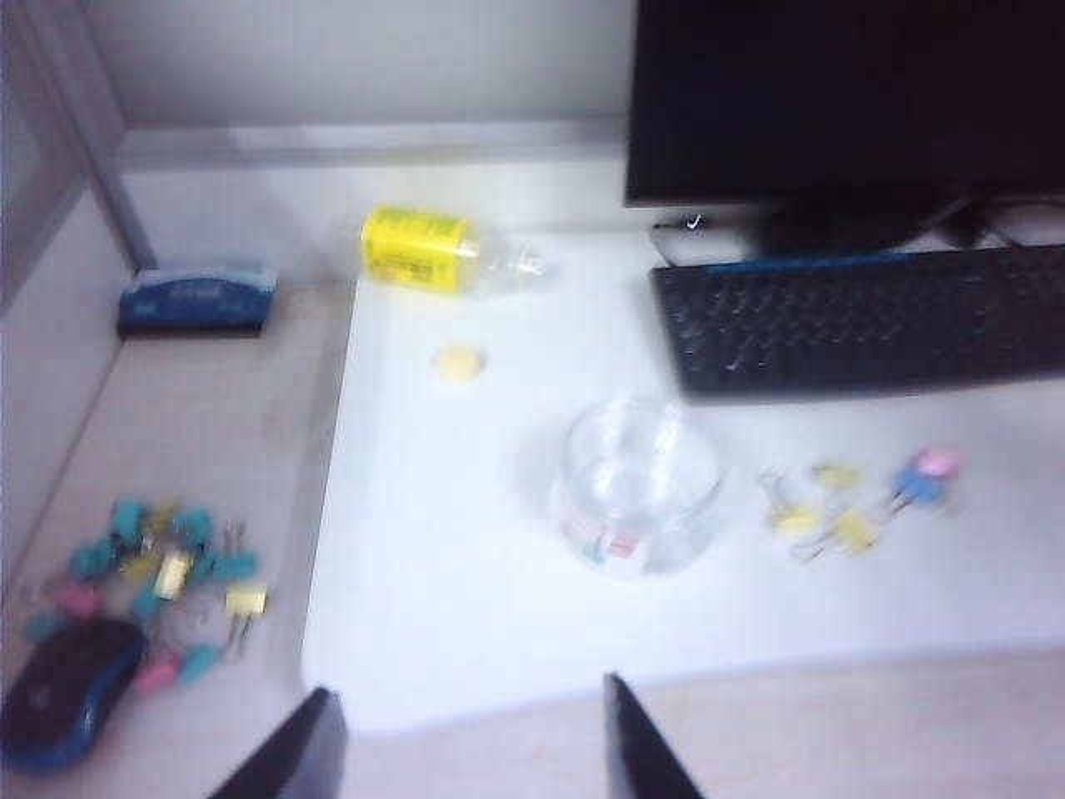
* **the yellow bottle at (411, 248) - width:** 2.5 inches
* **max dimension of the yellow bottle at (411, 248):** 6.0 inches
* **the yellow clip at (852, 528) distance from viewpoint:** 19.1 inches
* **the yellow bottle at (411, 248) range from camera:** 25.0 inches
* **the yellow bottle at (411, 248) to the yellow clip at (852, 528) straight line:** 15.8 inches
